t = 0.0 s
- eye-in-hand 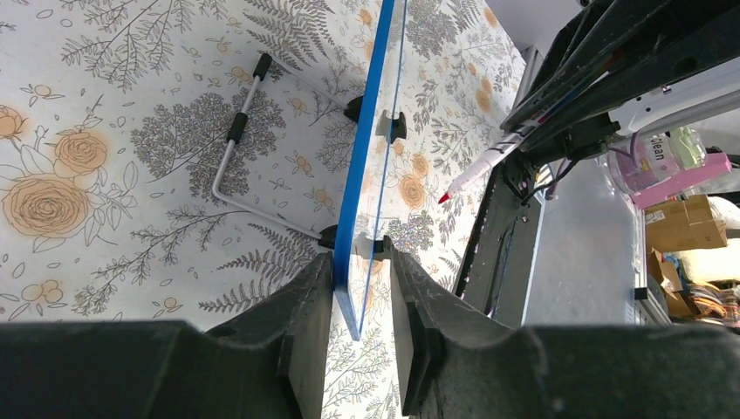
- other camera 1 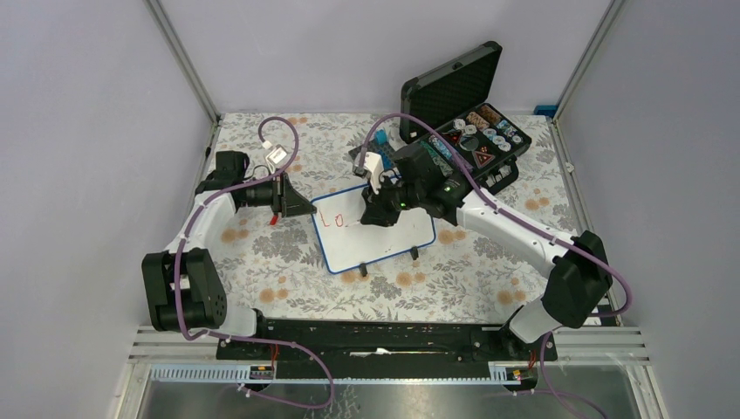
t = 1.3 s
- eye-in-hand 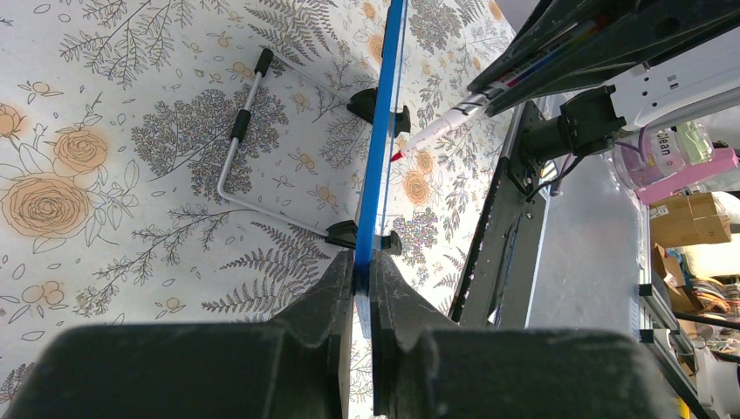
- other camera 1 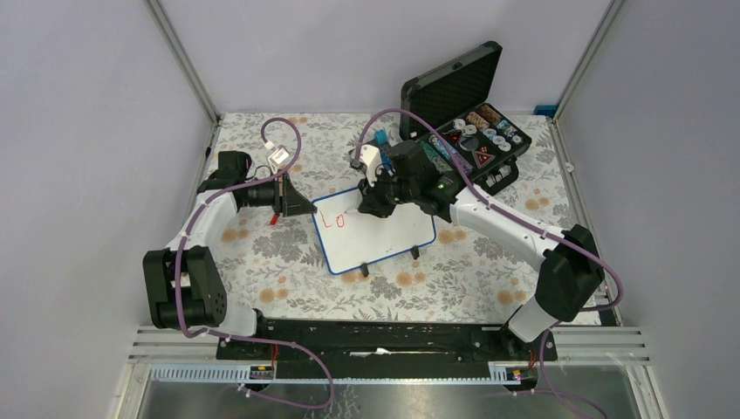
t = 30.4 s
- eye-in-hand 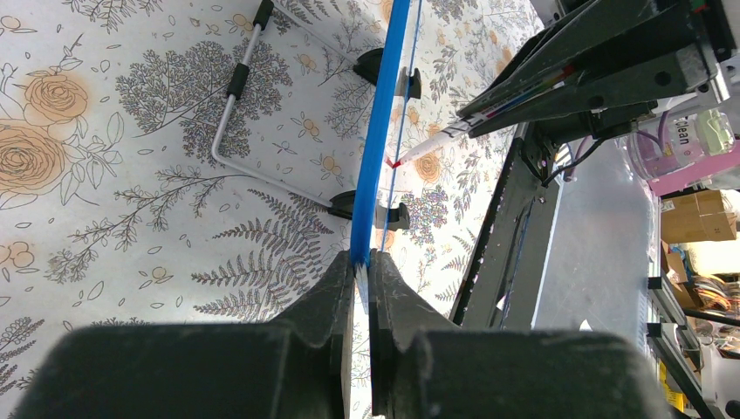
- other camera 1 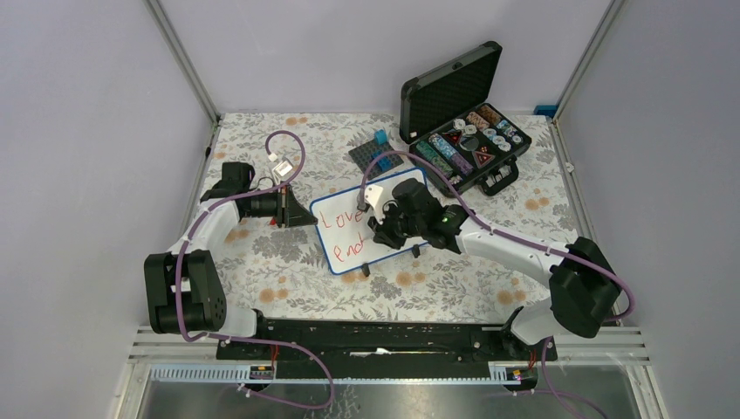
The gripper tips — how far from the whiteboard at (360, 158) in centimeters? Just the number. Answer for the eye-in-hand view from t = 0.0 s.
4.0
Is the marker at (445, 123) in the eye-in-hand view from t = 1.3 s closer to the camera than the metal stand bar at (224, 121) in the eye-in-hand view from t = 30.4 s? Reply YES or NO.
YES
